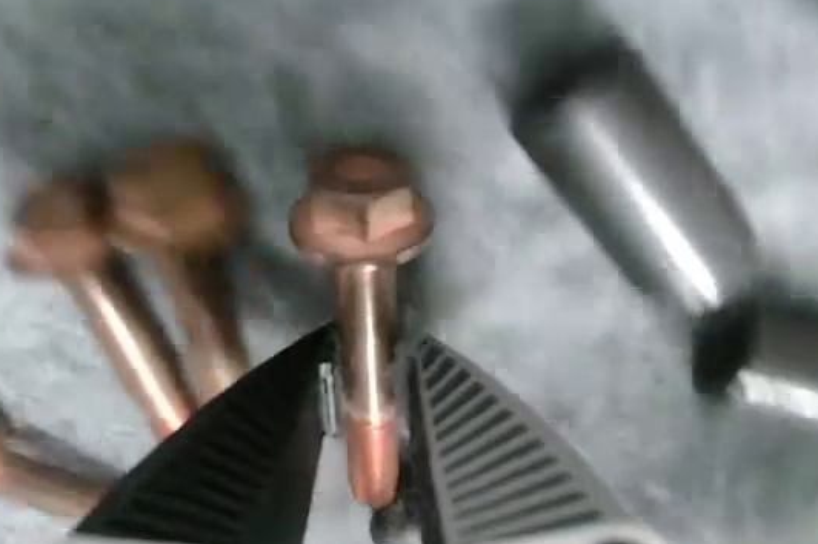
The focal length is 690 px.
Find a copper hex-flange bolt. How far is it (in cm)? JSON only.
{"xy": [59, 238], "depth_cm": 11.1}
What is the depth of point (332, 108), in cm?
10.3
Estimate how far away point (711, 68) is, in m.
0.095
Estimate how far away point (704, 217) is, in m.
0.101
